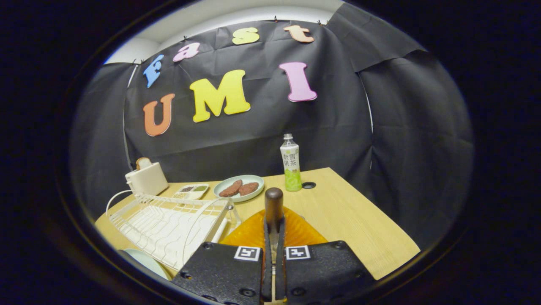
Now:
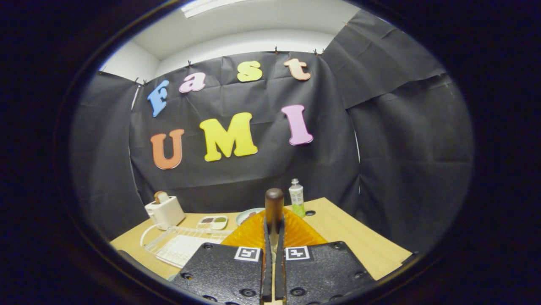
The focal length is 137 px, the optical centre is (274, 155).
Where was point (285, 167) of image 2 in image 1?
[283, 126]
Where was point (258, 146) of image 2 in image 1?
[252, 102]
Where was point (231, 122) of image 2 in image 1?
[222, 80]
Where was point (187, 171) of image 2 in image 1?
[176, 136]
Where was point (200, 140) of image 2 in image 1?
[189, 101]
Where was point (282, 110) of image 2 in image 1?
[280, 66]
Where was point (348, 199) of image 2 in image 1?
[359, 171]
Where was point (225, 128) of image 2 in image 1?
[216, 87]
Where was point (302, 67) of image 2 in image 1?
[304, 32]
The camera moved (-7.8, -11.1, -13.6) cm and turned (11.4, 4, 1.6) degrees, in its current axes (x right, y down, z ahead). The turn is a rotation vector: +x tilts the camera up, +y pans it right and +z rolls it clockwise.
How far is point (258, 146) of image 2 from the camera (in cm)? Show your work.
In image 1: (252, 102)
Lens distortion: too large to triangulate
Estimated depth ≈ 86.8 cm
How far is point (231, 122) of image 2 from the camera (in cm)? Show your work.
In image 1: (222, 80)
Lens distortion: too large to triangulate
Estimated depth ≈ 84.4 cm
